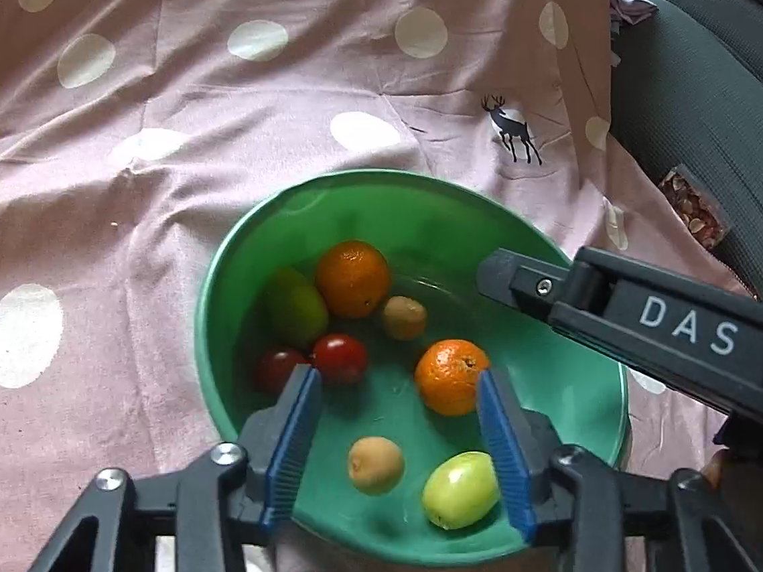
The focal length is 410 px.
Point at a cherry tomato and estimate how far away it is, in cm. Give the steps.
Location: (341, 360)
Edge pixels: (311, 359), (367, 359)
Apparent span = 367 − 311 = 56 px
Physical span ≈ 3.0 cm
Depth = focal length × physical span ÷ apparent span = 410 × 3.0 ÷ 56 = 22.0 cm
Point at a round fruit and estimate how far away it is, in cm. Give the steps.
Location: (352, 278)
Edge pixels: (336, 245), (371, 311)
Apparent span = √((371 − 336)² + (311 − 245)²) = 75 px
Physical span ≈ 4.2 cm
Depth = focal length × physical span ÷ apparent span = 410 × 4.2 ÷ 75 = 23.0 cm
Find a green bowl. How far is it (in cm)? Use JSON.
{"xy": [434, 230], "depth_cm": 26.3}
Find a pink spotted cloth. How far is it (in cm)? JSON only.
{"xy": [84, 99], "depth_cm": 27.9}
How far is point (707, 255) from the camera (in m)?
0.464
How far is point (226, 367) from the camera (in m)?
0.166
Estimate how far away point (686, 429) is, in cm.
29.1
